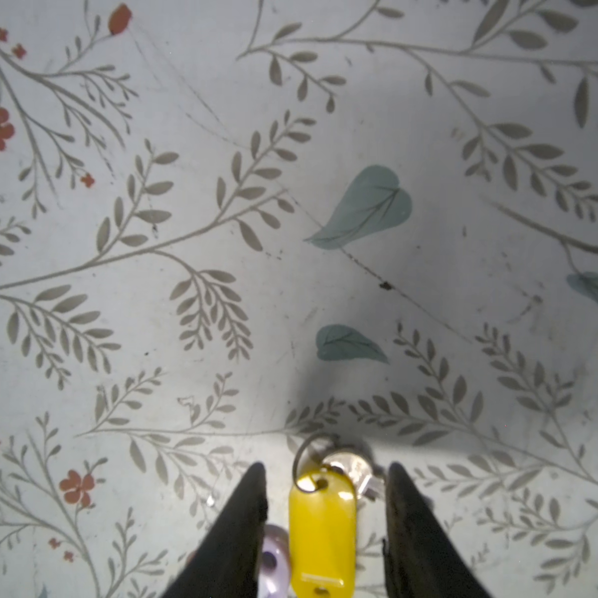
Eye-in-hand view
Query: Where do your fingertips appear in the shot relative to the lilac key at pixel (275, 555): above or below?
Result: Above
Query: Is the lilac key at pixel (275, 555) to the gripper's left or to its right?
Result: Left
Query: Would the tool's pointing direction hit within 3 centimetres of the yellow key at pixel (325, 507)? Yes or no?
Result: Yes
